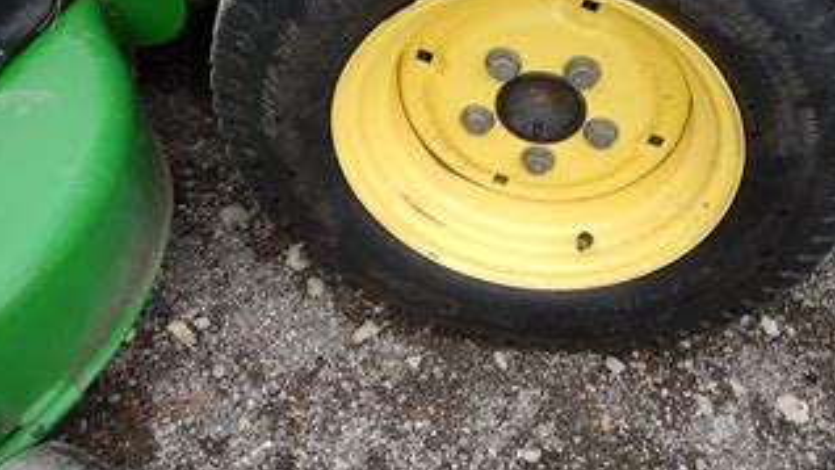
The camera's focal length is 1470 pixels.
the yellow wheel rim depth from viewpoint: 1.3 m
camera range to the surface at (796, 240): 1.2 m
estimated depth of the surface at (11, 61): 1.3 m
sensor-to-surface at (786, 166) distance: 1.2 m
camera depth of the surface at (802, 56): 1.1 m
est. distance the yellow wheel rim at (510, 148) to the surface at (796, 240): 0.3 m
